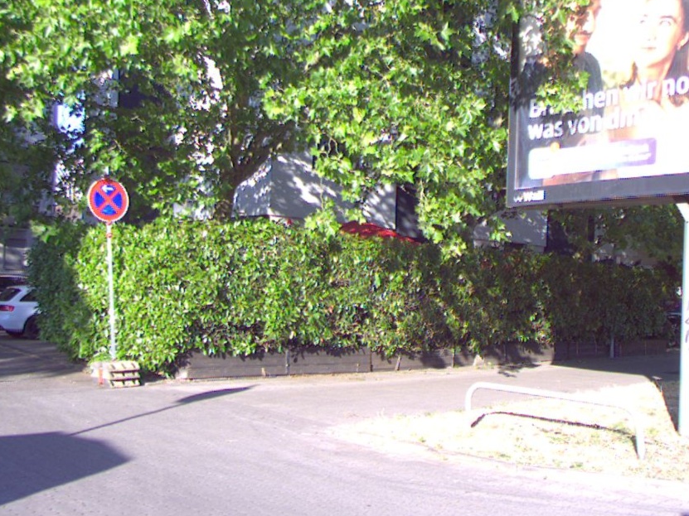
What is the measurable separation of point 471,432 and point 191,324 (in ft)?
21.1

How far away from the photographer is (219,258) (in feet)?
39.3

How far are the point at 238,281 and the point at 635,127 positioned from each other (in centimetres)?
584

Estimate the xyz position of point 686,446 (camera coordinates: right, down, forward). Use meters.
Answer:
(3.20, 1.71, 7.78)

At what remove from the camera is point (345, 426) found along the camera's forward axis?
331 inches

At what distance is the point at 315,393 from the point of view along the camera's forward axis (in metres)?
11.1

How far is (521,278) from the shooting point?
17544mm

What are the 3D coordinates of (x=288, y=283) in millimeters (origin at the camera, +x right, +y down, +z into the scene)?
(-901, 393, 13039)

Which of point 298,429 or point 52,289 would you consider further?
point 52,289

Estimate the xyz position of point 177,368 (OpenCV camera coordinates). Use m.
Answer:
(-2.50, 1.58, 12.11)

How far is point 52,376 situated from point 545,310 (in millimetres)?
10656

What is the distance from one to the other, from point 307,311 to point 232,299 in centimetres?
136

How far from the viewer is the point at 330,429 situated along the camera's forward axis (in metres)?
8.46

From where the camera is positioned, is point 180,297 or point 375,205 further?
point 375,205

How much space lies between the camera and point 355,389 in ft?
38.6

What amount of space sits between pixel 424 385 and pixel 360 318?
366 centimetres

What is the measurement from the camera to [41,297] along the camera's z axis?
45.3 feet

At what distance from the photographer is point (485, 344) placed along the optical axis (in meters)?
17.4

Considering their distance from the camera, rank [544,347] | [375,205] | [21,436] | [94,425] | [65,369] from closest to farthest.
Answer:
[21,436]
[94,425]
[65,369]
[544,347]
[375,205]

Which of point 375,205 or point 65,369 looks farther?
point 375,205

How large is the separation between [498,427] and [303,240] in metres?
5.48

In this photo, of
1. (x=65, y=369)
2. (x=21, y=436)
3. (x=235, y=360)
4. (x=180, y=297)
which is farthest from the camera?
(x=65, y=369)

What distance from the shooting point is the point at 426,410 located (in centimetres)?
949
